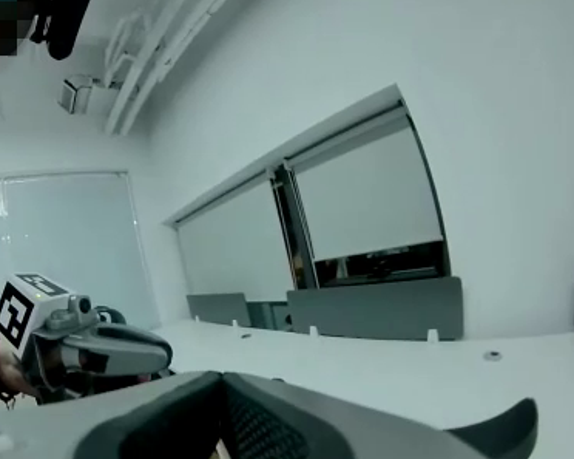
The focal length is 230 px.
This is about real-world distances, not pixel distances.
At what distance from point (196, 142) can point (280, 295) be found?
1360 mm

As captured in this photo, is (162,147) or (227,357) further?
(162,147)

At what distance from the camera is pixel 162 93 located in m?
2.003

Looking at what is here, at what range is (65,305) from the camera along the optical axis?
0.558 feet

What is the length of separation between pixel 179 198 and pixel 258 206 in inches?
32.65

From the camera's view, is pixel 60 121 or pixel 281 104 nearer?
pixel 281 104

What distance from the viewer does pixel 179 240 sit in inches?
88.72

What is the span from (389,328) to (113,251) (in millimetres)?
2198

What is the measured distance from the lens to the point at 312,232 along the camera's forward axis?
4.795 ft

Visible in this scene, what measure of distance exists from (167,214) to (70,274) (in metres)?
1.084

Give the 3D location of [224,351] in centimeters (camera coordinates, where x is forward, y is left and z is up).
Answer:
(116.9, 32.8, -69.1)

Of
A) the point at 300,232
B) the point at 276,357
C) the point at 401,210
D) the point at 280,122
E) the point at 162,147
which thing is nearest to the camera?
the point at 276,357

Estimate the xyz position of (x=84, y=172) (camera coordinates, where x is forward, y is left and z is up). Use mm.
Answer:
(1644, 1861, 612)

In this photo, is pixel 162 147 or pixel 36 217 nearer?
pixel 36 217

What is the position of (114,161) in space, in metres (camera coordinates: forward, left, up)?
(1.911, 1.691, 0.753)

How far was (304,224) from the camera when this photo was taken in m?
1.480

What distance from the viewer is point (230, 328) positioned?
1559 millimetres

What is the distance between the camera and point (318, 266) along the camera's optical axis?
1457 mm

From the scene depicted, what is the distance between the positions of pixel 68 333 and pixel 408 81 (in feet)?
4.254

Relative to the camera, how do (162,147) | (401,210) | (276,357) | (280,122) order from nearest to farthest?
1. (276,357)
2. (401,210)
3. (280,122)
4. (162,147)

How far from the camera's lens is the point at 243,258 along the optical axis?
174.3cm

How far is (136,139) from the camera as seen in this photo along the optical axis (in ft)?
6.988

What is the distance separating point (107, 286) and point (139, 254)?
453 millimetres
